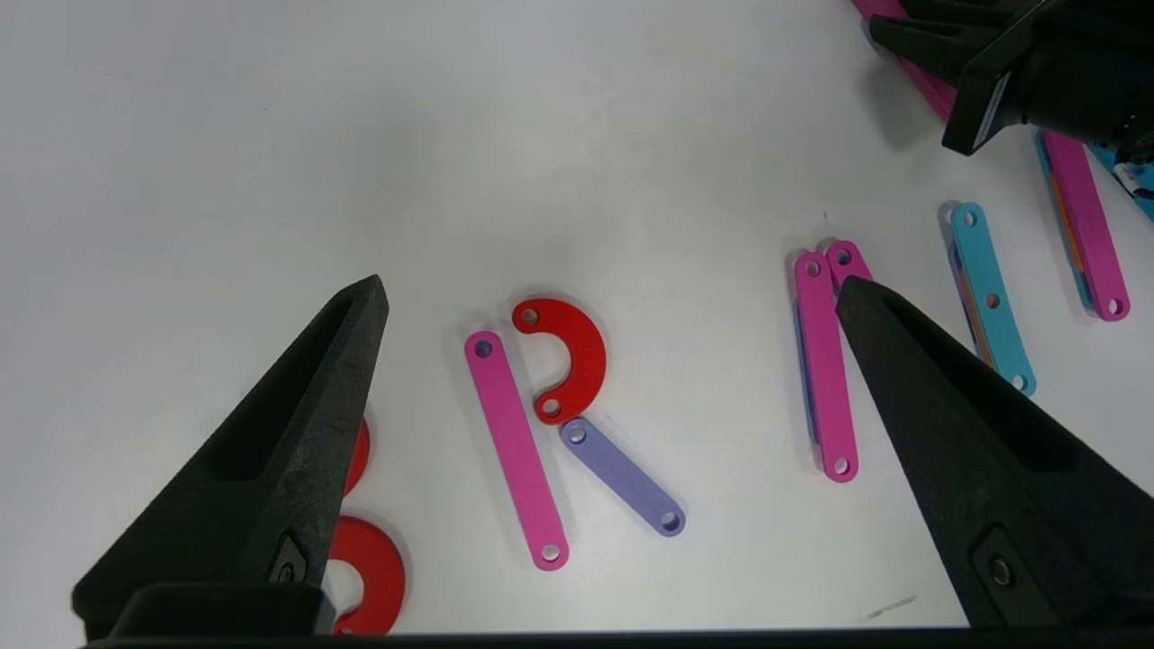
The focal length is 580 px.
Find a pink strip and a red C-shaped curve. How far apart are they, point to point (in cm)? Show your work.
Pink strip: at (487, 359), depth ≈ 30.5 cm
Red C-shaped curve: at (543, 316), depth ≈ 31.7 cm
Gap across the image ≈ 3.6 cm
Depth gap = 31.7 − 30.5 = 1.2 cm
Straight-line distance = √(gap across the image² + depth gap²) = √(3.6² + 1.2²) = 3.8 cm
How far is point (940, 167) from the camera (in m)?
0.347
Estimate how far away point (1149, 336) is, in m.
0.357
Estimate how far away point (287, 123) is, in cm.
31.1
